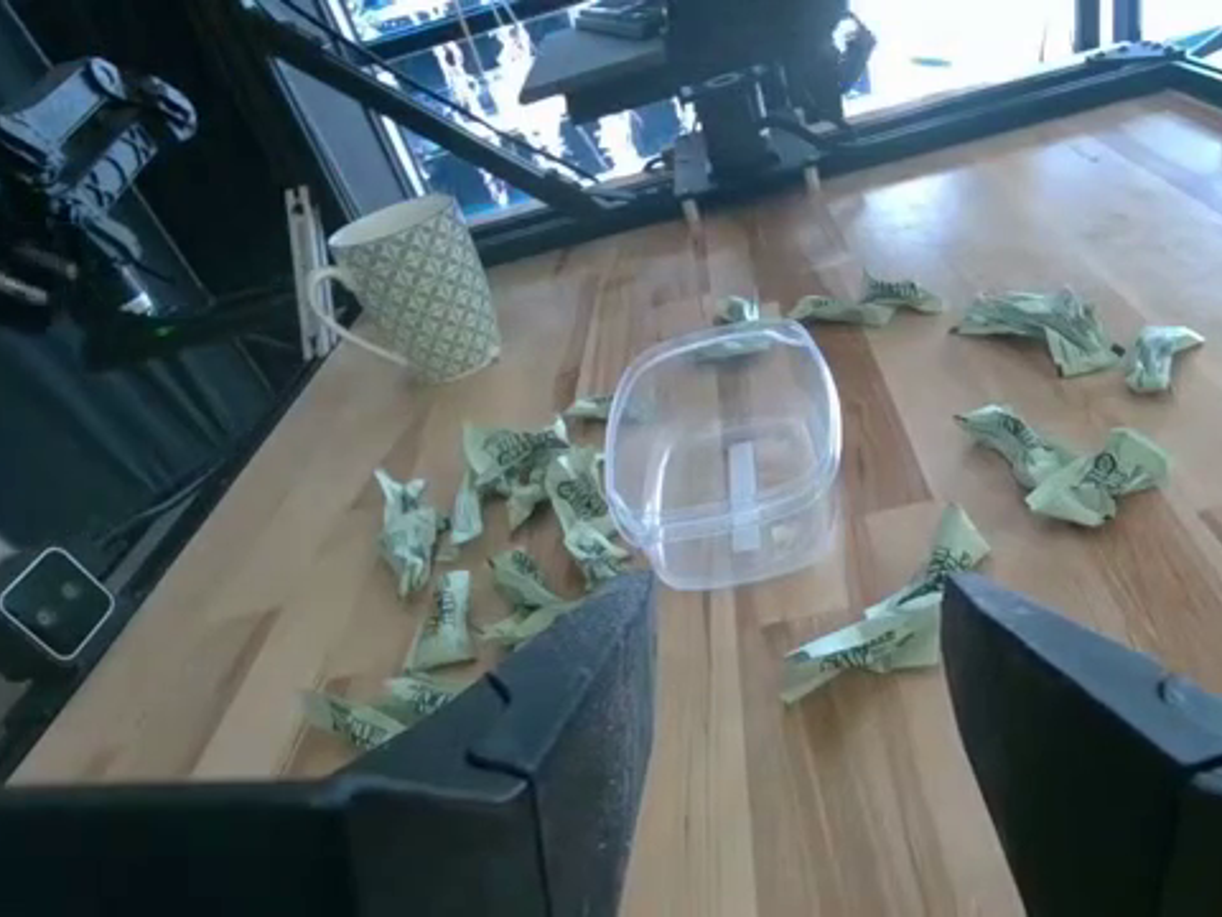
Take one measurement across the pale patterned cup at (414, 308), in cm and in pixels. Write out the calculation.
Physical size ≈ 12.1 cm
Edges: (373, 215), (446, 381)
Apparent size = sqrt((446 - 373)^2 + (381 - 215)^2) = 181 px
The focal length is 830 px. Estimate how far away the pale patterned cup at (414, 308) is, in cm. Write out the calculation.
Distance from the camera = focal length * physical size / apparent size = 830 * 12.1 / 181 = 55.5 cm
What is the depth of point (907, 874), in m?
0.22
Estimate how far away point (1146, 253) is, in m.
0.47
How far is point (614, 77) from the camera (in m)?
0.54
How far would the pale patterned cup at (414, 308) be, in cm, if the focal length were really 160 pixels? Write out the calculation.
Distance from the camera = focal length * physical size / apparent size = 160 * 12.1 / 181 = 10.7 cm
